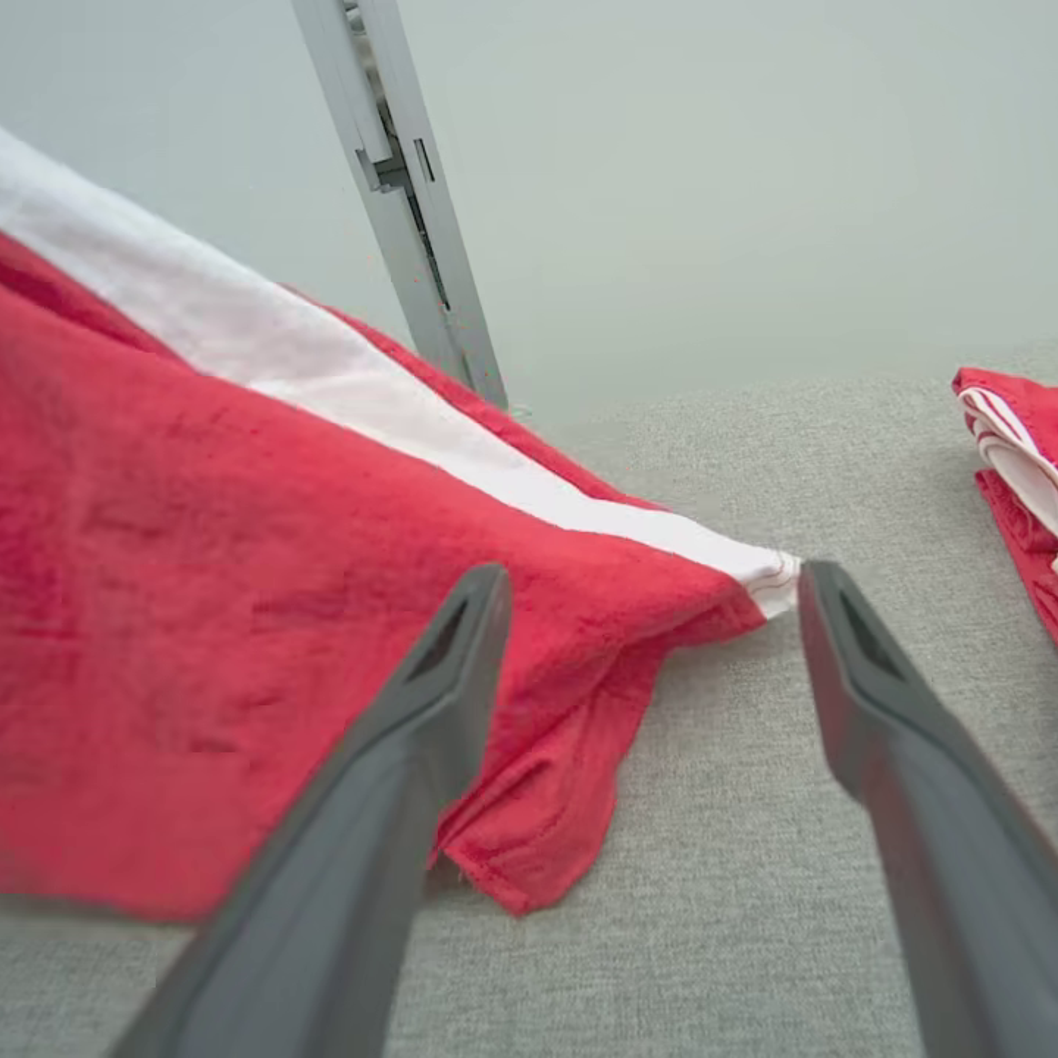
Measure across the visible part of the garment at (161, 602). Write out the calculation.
Real size ≈ 18.0 cm
Edge pixels: (5, 892), (323, 305)
Apparent size = √((323 − 5)² + (892 − 305)²) = 668 px
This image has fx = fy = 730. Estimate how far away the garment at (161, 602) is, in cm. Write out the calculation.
Distance from the camera = focal length × real size ÷ apparent size = 730 × 18.0 ÷ 668 = 19.7 cm
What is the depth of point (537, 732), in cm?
18.8
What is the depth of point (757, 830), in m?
0.193
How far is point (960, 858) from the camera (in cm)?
6.6
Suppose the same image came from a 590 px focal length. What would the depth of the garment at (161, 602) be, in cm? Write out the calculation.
Distance from the camera = focal length × real size ÷ apparent size = 590 × 18.0 ÷ 668 = 15.9 cm
